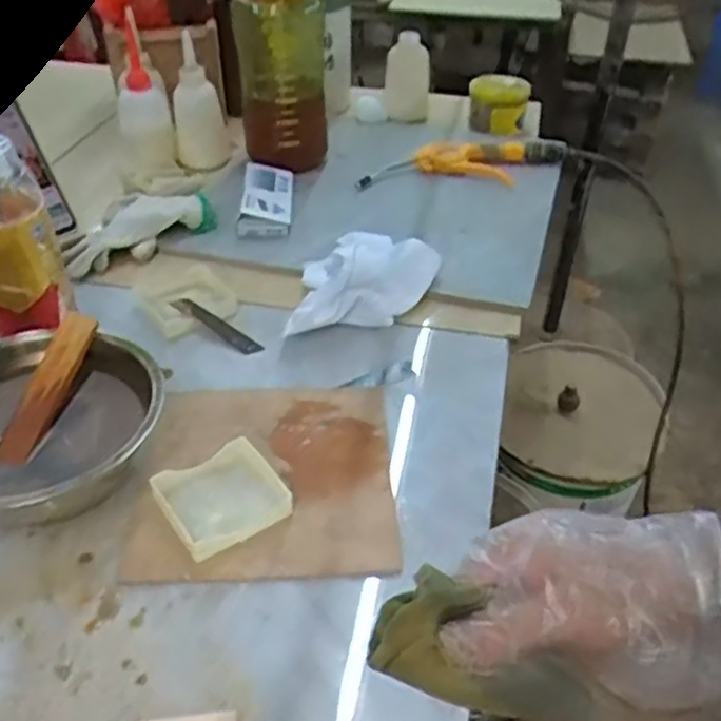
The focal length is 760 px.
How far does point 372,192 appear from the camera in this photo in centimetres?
88.5

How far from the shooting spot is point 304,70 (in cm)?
87.6

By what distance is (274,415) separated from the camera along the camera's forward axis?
0.593m

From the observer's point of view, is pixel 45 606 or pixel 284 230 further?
pixel 284 230

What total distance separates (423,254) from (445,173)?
0.265 metres

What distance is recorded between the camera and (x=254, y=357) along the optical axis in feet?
2.191

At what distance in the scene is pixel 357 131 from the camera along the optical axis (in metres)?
1.029

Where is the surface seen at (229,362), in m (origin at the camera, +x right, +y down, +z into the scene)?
(-0.115, 0.001, 0.662)

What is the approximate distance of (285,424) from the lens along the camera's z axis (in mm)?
590

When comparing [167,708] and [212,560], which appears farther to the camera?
[212,560]

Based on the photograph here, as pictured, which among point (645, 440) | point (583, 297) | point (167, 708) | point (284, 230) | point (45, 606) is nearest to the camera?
point (167, 708)

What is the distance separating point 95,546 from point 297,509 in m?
0.136

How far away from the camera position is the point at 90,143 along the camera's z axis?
101.5cm

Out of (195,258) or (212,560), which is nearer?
(212,560)

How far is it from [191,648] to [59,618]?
0.291ft

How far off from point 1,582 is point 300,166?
2.038 feet

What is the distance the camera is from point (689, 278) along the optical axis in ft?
7.766

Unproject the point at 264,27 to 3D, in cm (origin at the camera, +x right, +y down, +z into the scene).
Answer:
(-10.9, -37.4, 85.2)

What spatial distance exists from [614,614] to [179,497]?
0.305 meters

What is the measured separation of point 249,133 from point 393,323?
0.379 meters

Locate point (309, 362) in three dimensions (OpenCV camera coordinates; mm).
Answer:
(-46, 1, 680)

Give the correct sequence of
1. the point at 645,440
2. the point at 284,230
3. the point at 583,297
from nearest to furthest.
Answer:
the point at 284,230 < the point at 645,440 < the point at 583,297

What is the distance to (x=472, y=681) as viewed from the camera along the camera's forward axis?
0.327 meters
